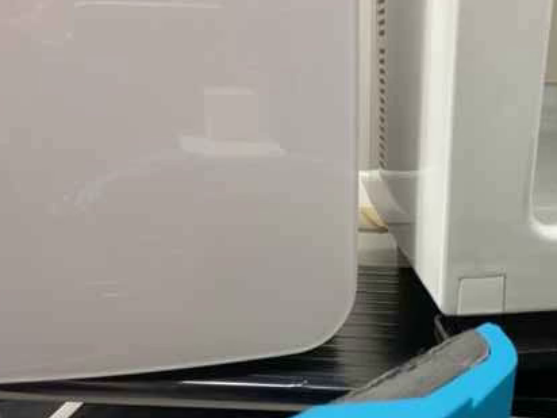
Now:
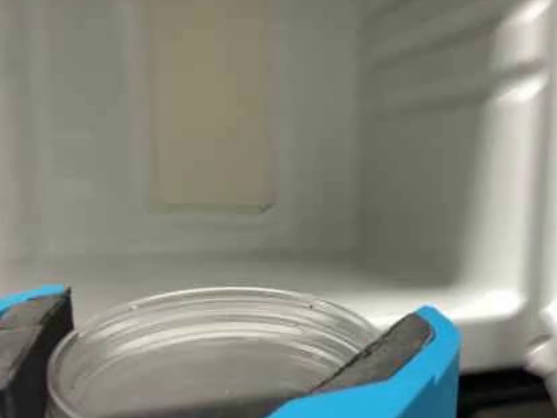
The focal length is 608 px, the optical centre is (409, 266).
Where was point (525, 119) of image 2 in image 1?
out of view
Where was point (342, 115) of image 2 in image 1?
out of view
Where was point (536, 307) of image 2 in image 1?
out of view
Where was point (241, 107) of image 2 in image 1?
out of view
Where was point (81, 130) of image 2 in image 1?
hidden
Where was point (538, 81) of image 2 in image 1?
out of view
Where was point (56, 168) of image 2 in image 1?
hidden
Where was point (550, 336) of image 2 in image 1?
out of view
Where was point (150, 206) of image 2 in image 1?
hidden
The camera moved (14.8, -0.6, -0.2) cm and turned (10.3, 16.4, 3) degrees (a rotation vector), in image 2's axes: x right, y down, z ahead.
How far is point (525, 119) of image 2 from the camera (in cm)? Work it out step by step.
In image 1: out of view, so can't triangulate
Depth ≈ 34.2 cm
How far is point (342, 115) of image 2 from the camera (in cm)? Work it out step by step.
In image 1: out of view, so can't triangulate
Depth ≈ 56.1 cm
